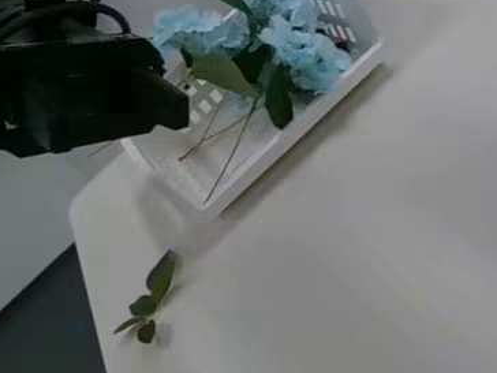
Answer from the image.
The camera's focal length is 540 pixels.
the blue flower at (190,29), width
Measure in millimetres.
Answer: 64
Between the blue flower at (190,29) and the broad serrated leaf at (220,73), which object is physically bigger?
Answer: blue flower
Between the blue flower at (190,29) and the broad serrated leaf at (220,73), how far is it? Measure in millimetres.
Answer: 71
